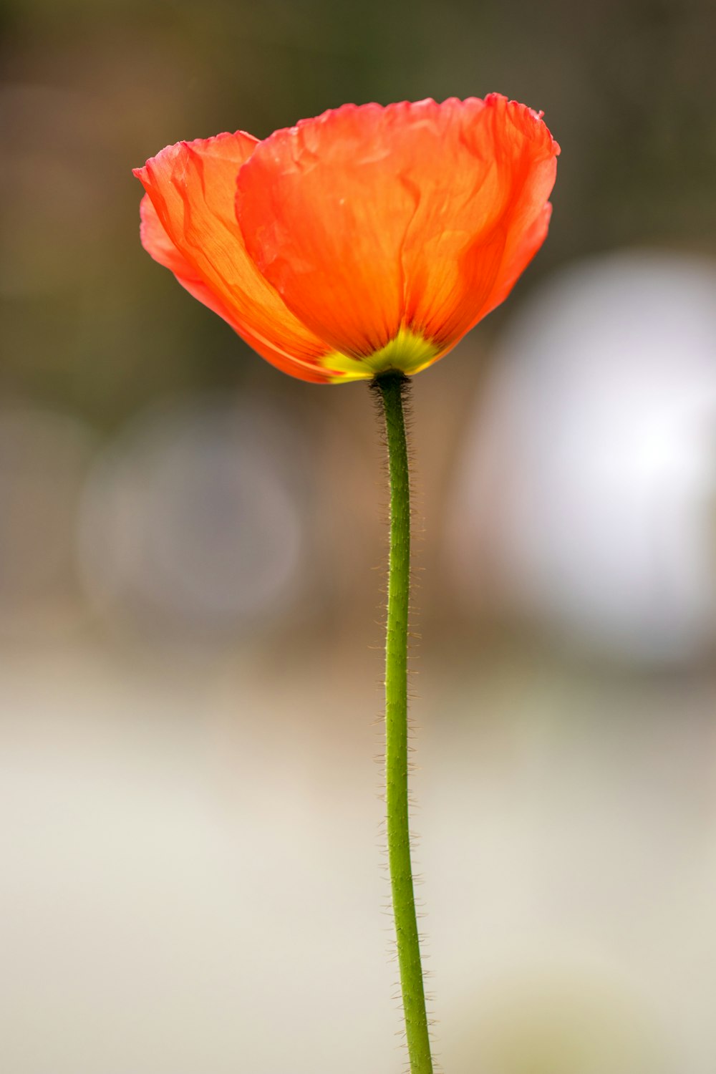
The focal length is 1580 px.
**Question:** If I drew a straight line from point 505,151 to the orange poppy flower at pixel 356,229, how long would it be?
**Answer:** 2.7 cm

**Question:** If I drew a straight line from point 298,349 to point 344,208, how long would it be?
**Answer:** 3.7 cm

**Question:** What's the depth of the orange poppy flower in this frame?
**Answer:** 25.4 cm

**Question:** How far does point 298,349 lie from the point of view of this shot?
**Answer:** 28.4 cm

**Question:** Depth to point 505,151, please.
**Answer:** 25.4 cm

